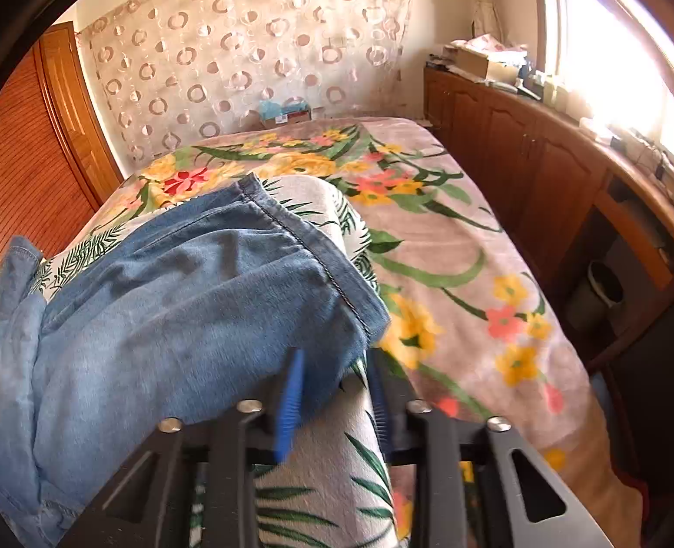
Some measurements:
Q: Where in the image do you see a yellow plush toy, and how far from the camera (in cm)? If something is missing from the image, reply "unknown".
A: unknown
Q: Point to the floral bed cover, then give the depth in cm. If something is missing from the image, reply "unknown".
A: (444, 262), 53.3cm
